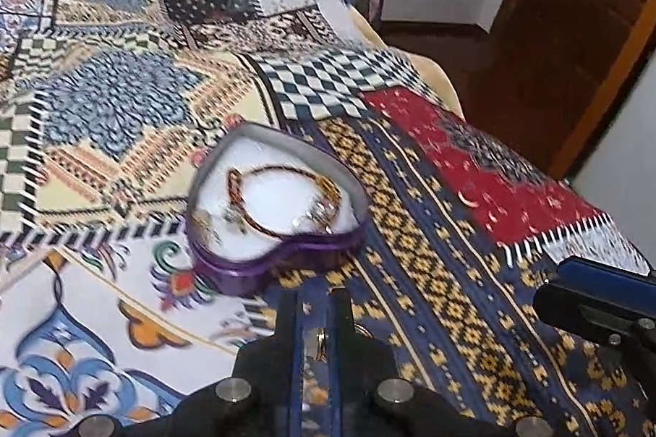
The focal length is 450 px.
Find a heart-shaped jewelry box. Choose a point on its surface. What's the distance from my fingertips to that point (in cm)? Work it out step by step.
Where the fingertips would meet: pixel (315, 307), depth: about 13.1 cm
Heart-shaped jewelry box: pixel (273, 203), depth: about 24.6 cm
Ahead = object depth - fingertip depth = 24.6 - 13.1 = 11.5 cm
Right of the fingertips: about -2.4 cm
Down from the fingertips: about -2.8 cm
Distance = sqrt(ahead^2 + right^2 + down^2) = sqrt(11.5^2 + (-2.4)^2 + (-2.8)^2) = 12.1 cm
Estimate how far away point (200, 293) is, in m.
0.228
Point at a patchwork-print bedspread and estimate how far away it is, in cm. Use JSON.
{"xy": [9, 285], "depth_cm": 17.9}
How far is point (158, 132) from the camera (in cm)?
28.4
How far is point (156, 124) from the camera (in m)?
0.287
